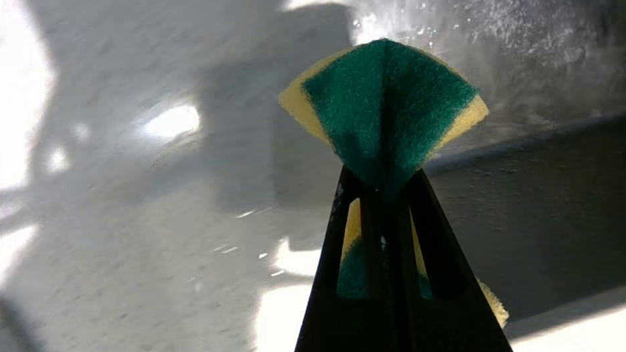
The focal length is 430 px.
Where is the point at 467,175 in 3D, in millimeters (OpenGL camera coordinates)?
(142, 1, -385)

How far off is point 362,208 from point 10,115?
125 mm

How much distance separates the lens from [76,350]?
7.16 inches

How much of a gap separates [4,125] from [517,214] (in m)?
0.316

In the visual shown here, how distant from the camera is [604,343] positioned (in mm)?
231

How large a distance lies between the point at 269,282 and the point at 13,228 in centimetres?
9.5

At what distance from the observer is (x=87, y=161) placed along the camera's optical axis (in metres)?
0.157

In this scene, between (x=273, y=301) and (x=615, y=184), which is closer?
(x=273, y=301)

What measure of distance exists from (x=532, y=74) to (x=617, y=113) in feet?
0.361

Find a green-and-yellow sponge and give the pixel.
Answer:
(385, 105)

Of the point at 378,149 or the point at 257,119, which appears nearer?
the point at 378,149

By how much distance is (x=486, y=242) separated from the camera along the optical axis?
0.303m

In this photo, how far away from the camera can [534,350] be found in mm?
226

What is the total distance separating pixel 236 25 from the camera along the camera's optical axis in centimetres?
14.9

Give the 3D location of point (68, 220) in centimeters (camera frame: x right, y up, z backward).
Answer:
(-8.9, -1.6, -16.4)

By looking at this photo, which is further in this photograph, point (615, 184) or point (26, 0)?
point (615, 184)

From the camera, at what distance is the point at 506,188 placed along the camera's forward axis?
1.168ft

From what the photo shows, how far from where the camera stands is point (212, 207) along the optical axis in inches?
6.64
